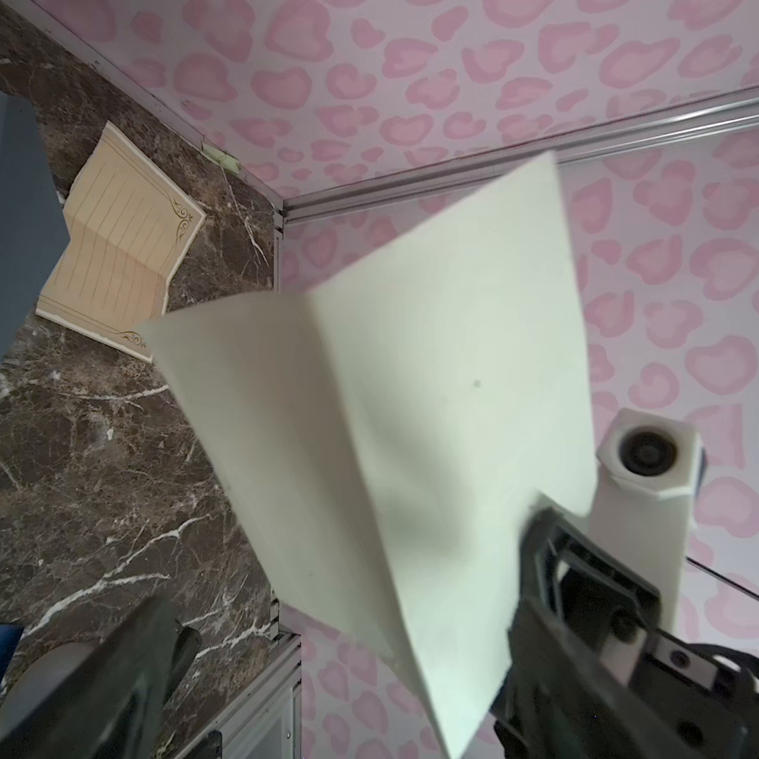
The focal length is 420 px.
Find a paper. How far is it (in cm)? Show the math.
Location: (135, 219)
Endpoints: (87, 335), (152, 163)
Apparent size = sqrt((152 - 87)^2 + (335 - 163)^2) = 184 px
Physical size ≈ 18.1 cm
Depth = focal length * physical size / apparent size = 420 * 18.1 / 184 = 41.3 cm
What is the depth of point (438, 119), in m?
0.56
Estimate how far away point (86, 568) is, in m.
0.41
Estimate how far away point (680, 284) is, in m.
0.55
